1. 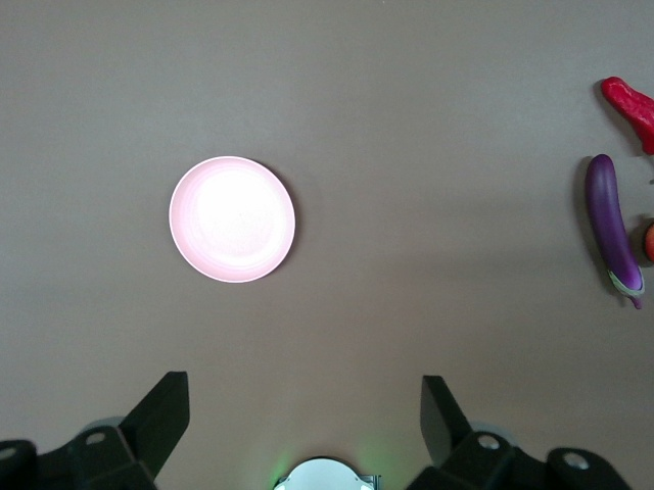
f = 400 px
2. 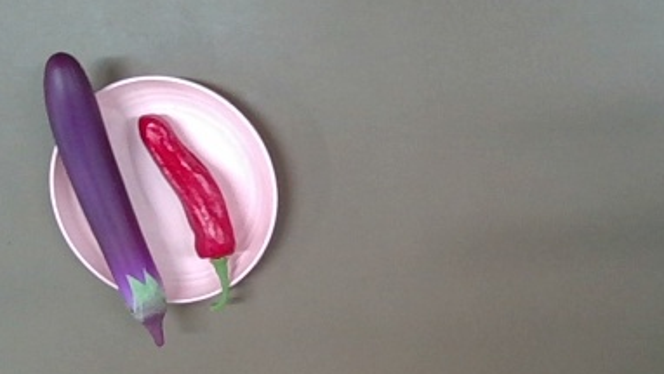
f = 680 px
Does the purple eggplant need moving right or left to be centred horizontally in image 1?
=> left
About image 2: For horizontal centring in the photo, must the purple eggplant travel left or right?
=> right
